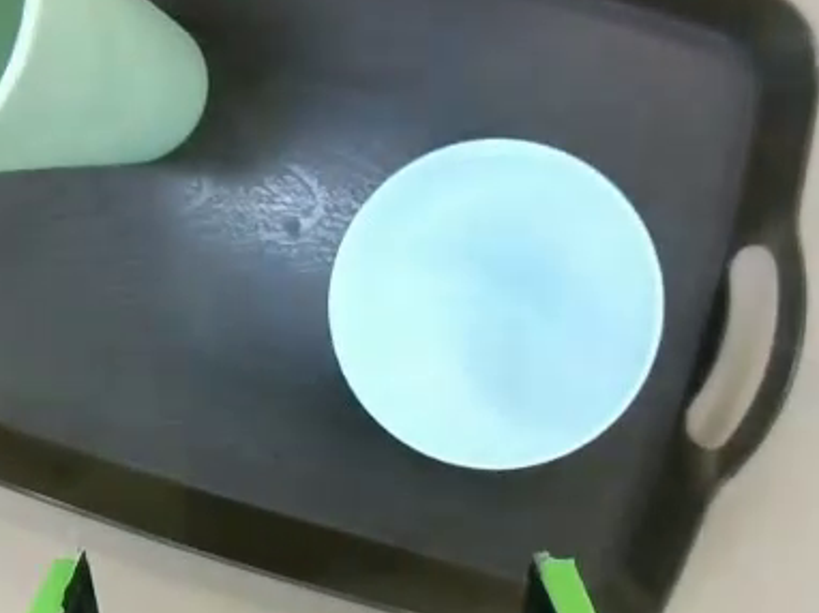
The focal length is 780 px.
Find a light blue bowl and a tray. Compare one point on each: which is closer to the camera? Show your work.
Light blue bowl: pixel (498, 281), depth ≈ 25.5 cm
Tray: pixel (103, 339), depth ≈ 34.5 cm
Comparison: 25.5 < 34.5
Answer: light blue bowl
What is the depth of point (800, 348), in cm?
25.2
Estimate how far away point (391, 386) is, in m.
0.268
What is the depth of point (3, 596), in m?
0.397
